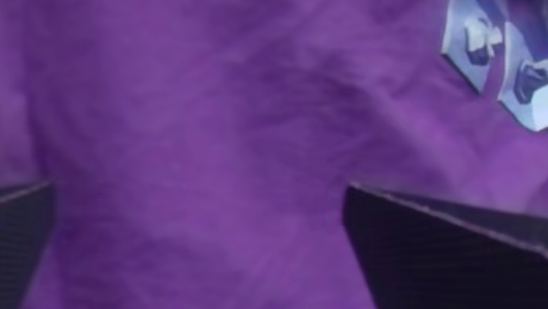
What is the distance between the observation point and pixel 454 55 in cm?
27.1

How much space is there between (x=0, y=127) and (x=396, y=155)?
18.4 centimetres

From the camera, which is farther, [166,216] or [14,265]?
[166,216]

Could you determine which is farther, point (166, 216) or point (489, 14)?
point (489, 14)

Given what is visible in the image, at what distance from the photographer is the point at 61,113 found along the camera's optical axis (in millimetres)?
165

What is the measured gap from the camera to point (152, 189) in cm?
17.9

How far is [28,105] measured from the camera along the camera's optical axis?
0.163 meters

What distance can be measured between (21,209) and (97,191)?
85 millimetres

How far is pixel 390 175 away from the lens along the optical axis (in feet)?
0.806

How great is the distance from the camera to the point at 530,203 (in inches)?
12.31

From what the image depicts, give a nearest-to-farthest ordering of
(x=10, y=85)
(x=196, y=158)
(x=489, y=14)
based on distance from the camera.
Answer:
(x=10, y=85) → (x=196, y=158) → (x=489, y=14)

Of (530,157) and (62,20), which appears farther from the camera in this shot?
(530,157)

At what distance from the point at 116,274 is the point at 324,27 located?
14.0 centimetres

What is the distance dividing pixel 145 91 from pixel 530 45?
28.0 cm

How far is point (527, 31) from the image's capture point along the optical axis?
0.314 meters

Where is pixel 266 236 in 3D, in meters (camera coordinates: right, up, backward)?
(-0.003, -0.037, -0.216)

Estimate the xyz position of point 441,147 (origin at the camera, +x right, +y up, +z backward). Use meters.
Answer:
(0.094, 0.001, -0.263)

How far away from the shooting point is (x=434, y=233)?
80 millimetres

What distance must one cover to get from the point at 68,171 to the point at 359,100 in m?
0.136

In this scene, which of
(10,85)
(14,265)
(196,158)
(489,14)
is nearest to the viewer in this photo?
(14,265)

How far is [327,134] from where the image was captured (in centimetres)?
22.7

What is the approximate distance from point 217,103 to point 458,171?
15.6cm

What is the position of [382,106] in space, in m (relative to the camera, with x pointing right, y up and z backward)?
(0.054, 0.022, -0.236)
